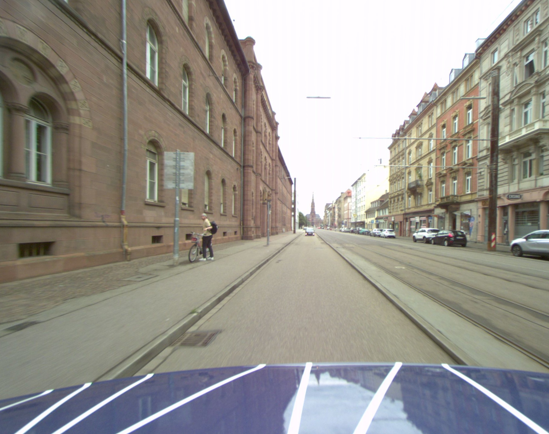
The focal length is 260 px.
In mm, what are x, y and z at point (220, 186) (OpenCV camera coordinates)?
(-3921, -2278, 20925)

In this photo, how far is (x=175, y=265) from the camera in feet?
30.4

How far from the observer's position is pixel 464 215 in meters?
26.3

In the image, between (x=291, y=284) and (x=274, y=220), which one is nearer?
(x=291, y=284)

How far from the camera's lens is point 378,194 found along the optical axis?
76.7 metres

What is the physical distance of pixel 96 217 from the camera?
9.40 metres

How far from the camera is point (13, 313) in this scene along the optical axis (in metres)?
4.99

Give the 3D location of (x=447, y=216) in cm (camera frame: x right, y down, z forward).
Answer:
(2085, -7, 2939)

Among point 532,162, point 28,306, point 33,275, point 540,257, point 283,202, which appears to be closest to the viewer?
point 28,306

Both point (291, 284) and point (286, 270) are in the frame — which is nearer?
point (291, 284)

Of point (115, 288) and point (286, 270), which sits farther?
point (286, 270)

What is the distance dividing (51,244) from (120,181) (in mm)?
3291

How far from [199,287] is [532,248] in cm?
1635

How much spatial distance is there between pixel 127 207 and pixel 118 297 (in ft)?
18.7

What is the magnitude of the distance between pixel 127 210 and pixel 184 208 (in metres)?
5.04

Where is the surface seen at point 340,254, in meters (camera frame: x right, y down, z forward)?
(3.73, 2.07, 14.20)

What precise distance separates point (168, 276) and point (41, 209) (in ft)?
11.7

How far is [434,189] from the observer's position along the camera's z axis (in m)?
33.2

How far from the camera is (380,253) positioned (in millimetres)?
14814

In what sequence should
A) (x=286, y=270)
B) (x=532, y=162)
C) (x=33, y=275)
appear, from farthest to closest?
1. (x=532, y=162)
2. (x=286, y=270)
3. (x=33, y=275)

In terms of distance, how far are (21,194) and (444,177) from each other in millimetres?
35925

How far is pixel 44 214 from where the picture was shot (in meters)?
8.07

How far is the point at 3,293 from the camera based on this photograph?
6385mm
